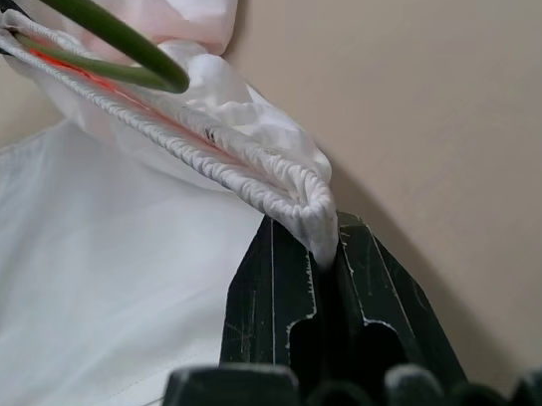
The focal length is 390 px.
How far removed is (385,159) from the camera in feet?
0.57

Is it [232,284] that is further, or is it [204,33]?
[204,33]

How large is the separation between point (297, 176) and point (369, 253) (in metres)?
0.02

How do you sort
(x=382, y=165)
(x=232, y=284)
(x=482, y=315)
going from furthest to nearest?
1. (x=382, y=165)
2. (x=482, y=315)
3. (x=232, y=284)

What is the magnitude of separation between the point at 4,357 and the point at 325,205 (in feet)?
0.72

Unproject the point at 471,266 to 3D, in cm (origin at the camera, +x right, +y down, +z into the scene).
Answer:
(6.9, 2.2, 13.3)

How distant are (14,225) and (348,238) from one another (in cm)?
27.9

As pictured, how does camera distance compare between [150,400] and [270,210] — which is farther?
[150,400]

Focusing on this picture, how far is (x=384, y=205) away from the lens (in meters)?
0.16

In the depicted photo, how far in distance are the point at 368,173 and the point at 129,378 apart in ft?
0.44

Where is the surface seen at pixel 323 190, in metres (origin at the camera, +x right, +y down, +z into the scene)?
(0.009, -0.002, 0.071)

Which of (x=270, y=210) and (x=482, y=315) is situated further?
(x=482, y=315)

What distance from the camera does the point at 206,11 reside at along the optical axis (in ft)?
0.72

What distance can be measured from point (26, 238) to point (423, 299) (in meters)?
0.27

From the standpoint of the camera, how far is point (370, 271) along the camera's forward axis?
6.4cm

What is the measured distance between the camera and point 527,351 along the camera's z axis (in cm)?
11.5

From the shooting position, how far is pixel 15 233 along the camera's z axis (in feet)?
0.88

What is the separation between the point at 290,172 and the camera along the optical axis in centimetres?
7.4

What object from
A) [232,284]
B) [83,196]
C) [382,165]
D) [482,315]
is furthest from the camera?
[83,196]

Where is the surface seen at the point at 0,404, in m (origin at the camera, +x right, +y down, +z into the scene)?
(-0.125, 0.093, 0.186)

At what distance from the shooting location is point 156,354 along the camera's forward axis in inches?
6.55

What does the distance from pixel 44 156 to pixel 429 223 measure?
28.2 cm

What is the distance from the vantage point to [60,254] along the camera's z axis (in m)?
0.24
